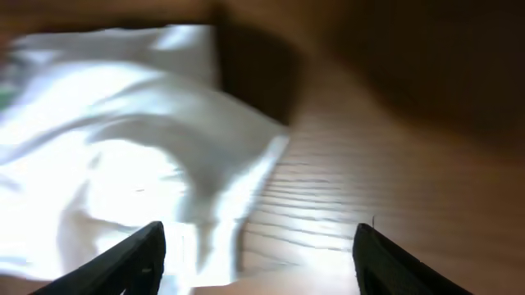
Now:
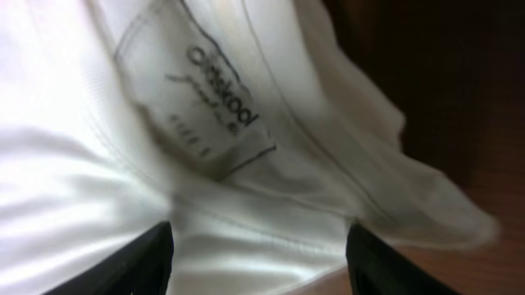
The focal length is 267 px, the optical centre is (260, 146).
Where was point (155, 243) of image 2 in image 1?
on the gripper
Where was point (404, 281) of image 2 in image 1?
on the gripper
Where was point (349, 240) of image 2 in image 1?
on the gripper
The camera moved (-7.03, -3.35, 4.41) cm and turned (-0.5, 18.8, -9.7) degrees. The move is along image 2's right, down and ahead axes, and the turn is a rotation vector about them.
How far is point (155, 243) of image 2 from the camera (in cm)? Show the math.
Same point in image 1: it moves with the camera, so can't triangulate
Estimated depth ≈ 7.9 cm
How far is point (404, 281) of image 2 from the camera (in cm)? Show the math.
Same point in image 1: it moves with the camera, so can't triangulate
Estimated depth ≈ 5.9 cm
